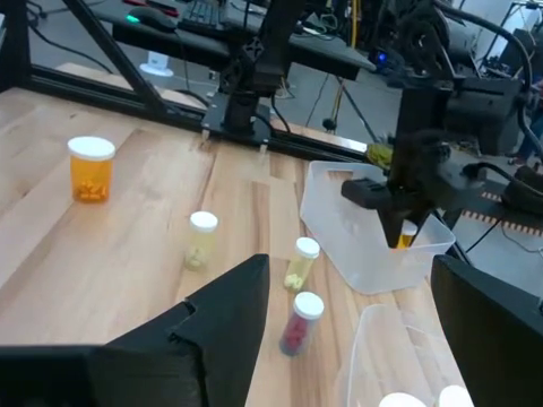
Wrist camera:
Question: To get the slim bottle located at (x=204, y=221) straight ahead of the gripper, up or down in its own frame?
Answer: Down.

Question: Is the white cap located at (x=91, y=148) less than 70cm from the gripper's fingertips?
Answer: Yes.

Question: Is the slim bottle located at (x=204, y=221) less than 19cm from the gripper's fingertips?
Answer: No.

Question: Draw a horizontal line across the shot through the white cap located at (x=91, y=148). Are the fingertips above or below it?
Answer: Below.

